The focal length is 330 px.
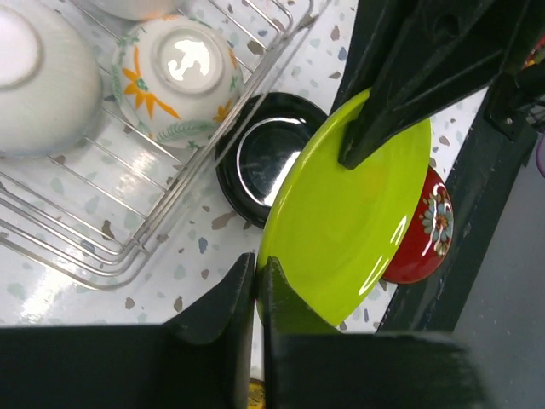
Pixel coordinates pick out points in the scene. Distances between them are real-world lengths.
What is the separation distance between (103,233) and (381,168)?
0.249 meters

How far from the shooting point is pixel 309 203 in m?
0.160

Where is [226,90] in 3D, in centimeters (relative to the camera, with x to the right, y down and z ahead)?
(-4.4, -9.9, 28.1)

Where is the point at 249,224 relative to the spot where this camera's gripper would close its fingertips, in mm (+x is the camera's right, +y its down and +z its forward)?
(-23, -6, 208)

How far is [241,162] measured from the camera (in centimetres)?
34.7

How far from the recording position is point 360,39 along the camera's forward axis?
5.30 inches

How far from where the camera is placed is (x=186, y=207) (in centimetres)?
33.3

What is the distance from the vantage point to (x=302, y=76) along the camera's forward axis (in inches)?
15.23

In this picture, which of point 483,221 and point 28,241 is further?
point 483,221

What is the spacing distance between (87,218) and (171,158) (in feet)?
0.311

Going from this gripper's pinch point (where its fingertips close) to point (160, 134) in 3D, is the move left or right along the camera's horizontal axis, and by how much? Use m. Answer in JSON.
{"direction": "left", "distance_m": 0.095}

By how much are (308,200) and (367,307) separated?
29.3cm

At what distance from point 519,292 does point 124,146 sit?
574 millimetres

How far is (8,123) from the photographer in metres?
0.217

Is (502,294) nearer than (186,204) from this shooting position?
No

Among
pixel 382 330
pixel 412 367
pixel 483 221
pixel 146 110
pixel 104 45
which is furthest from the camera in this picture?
pixel 483 221

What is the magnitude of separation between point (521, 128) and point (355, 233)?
46.5cm

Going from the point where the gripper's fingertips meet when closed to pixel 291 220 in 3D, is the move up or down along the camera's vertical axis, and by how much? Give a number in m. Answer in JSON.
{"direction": "up", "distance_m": 0.018}

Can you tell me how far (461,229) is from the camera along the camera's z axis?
460 millimetres

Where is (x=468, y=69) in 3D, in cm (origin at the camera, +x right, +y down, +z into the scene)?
(8.1, -5.8, 13.9)

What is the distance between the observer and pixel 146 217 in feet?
1.038

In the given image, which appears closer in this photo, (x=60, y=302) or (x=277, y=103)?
(x=60, y=302)

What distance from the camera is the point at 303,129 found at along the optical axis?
0.375m

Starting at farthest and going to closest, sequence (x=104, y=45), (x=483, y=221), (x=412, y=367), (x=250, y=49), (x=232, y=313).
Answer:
1. (x=483, y=221)
2. (x=250, y=49)
3. (x=104, y=45)
4. (x=232, y=313)
5. (x=412, y=367)

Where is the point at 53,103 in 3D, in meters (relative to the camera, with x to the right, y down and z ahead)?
(-0.158, -0.073, 0.230)

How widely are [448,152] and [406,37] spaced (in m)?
0.397

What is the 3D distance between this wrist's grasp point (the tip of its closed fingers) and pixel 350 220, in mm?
75
